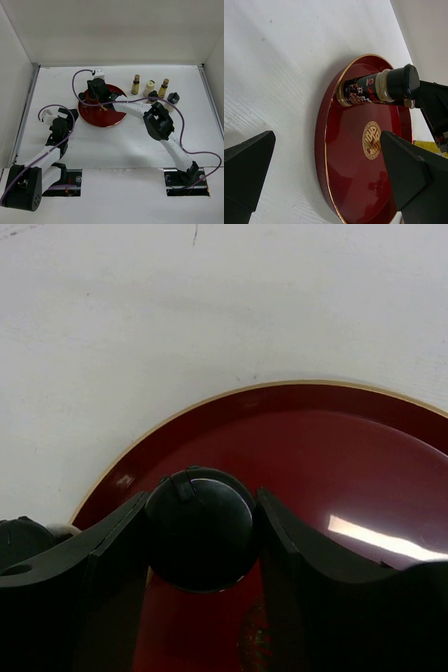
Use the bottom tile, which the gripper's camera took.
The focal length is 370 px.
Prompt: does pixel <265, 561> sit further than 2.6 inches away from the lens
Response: yep

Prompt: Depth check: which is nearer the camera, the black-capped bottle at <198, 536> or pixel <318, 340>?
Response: black-capped bottle at <198, 536>

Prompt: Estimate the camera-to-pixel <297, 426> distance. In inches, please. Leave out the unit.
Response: 9.3

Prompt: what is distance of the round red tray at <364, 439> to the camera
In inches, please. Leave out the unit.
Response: 9.0

